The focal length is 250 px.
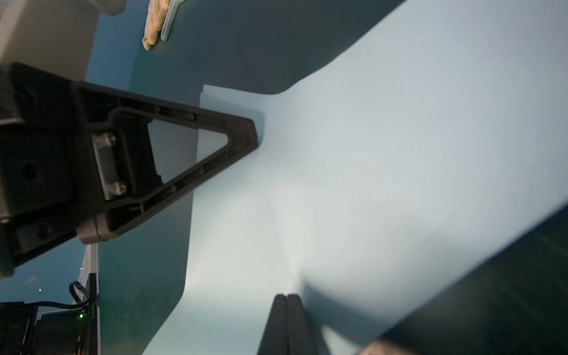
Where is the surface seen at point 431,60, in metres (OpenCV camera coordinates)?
(0.043, -0.032, 0.072)

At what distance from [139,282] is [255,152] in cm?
22.5

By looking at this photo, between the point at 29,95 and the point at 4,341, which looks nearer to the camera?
the point at 29,95

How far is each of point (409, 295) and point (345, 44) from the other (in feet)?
0.288

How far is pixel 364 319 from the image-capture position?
0.080 meters

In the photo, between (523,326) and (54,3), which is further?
(54,3)

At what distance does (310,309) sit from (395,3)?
0.353 ft

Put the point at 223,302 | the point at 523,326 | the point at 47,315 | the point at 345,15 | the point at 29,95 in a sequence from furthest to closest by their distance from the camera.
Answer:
the point at 47,315 > the point at 223,302 > the point at 345,15 > the point at 29,95 > the point at 523,326

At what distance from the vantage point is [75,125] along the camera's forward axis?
0.098 metres

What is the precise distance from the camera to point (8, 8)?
9.2cm

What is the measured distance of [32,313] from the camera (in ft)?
1.185

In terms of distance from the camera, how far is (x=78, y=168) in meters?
0.100

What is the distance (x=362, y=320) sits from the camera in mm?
80

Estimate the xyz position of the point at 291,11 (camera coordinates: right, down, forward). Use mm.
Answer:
(4, -86, 136)

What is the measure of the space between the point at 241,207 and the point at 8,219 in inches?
3.49

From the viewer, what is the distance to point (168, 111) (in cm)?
11.7

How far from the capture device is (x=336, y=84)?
0.100 metres

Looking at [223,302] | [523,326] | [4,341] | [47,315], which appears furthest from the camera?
[47,315]

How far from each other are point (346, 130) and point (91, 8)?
0.437 ft

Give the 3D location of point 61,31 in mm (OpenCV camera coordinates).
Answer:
(-99, -60, 106)

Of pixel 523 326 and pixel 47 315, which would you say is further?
pixel 47 315

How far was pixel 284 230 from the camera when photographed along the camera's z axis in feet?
0.367
